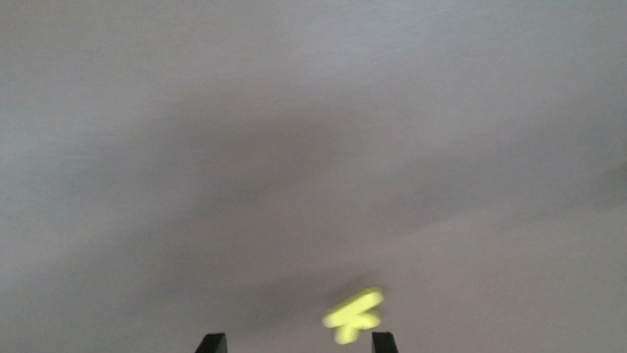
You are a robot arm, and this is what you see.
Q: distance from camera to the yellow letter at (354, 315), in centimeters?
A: 25.9 cm
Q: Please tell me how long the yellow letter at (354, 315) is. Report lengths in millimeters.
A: 35 mm
